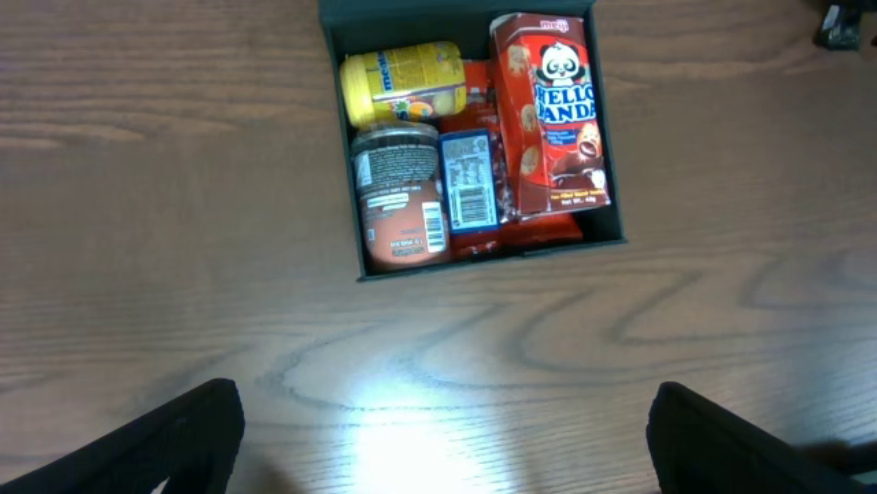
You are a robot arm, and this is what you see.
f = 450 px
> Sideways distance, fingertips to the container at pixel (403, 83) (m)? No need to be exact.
0.03 m left
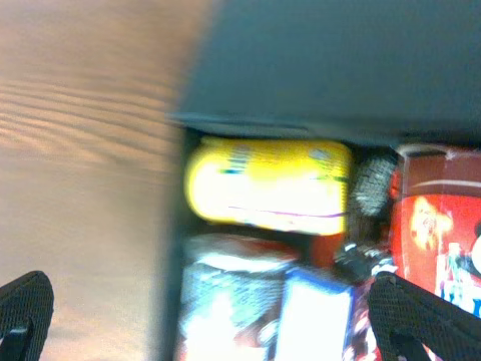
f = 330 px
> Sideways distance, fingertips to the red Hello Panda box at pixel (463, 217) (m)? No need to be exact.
0.10 m right
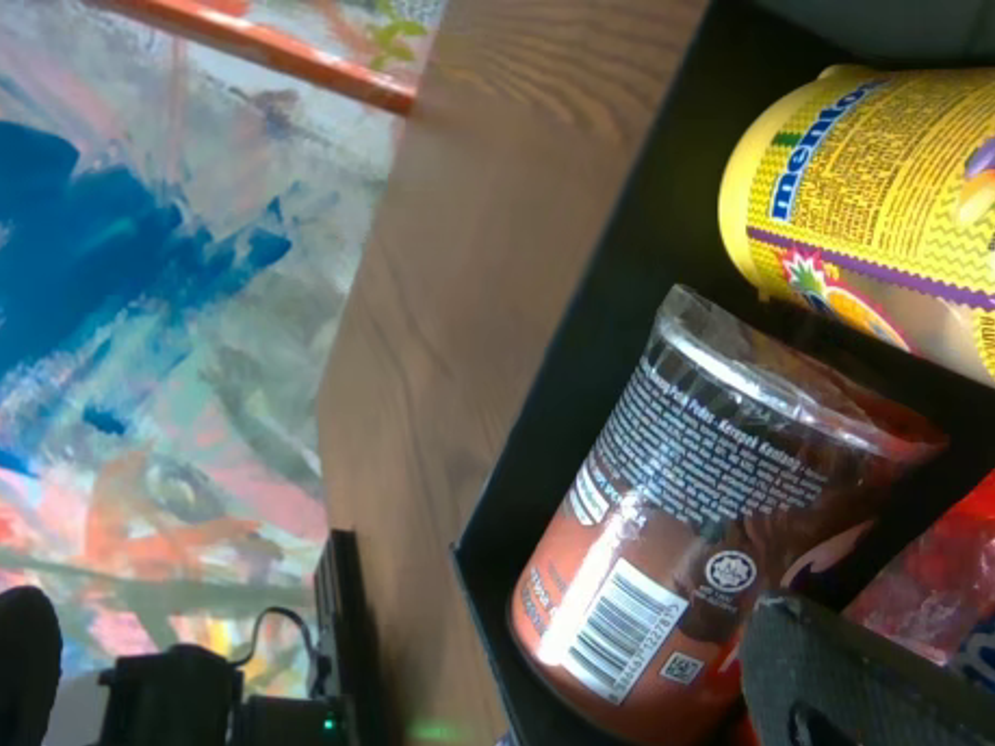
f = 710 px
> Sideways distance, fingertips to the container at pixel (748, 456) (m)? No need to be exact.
0.08 m right
